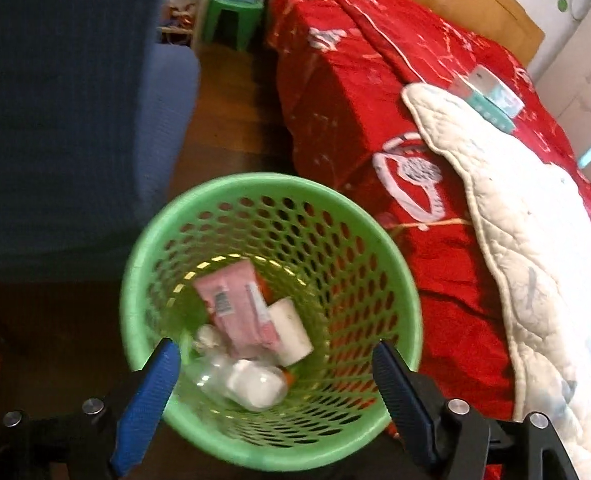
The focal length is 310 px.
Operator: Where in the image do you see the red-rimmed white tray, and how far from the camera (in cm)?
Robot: There isn't a red-rimmed white tray in this view.
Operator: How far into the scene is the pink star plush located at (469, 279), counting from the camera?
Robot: I don't see a pink star plush.
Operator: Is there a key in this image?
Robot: nope
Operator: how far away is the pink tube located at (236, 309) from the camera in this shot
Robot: around 36.6 centimetres
